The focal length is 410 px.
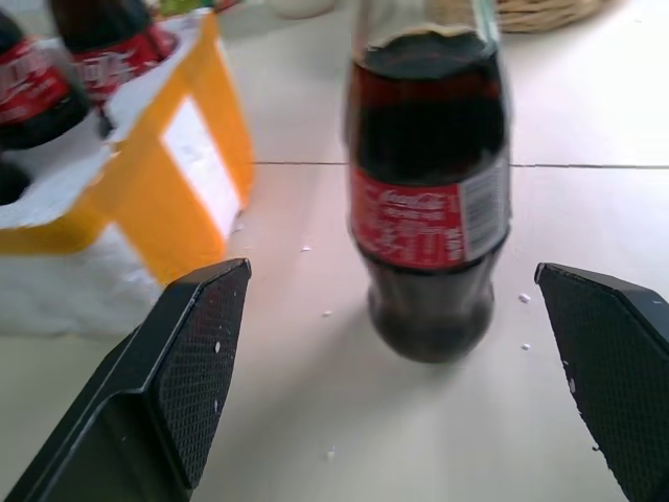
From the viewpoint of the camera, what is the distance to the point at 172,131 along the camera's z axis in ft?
0.64

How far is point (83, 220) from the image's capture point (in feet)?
0.47

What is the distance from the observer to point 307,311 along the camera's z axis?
21.0 cm

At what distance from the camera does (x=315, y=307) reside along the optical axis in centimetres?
21.0

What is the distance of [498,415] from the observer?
164mm

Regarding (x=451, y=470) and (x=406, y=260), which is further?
(x=451, y=470)

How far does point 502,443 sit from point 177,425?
13.9 centimetres

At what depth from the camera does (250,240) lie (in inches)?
9.71

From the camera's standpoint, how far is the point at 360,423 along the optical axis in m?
0.17

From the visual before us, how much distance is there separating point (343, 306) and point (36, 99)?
7.68 inches

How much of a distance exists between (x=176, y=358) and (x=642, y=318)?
0.246 feet

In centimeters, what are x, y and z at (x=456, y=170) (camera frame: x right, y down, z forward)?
(3.3, -2.0, 10.6)

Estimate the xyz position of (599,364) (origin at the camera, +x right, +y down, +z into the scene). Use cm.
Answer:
(5.0, 2.1, 7.6)

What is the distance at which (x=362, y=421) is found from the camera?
0.569ft

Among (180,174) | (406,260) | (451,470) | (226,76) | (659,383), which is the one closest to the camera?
(659,383)

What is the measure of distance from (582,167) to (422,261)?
6.65 inches

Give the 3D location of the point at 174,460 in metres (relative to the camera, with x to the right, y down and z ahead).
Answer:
(-0.024, 0.032, 0.062)

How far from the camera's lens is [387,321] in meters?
0.18

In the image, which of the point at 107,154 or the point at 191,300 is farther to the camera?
the point at 107,154

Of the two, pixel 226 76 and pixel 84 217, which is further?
pixel 226 76

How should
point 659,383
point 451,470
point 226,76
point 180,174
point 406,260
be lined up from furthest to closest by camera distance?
point 226,76, point 180,174, point 451,470, point 406,260, point 659,383

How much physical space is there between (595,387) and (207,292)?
7.4 cm

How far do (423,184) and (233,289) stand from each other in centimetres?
5.5
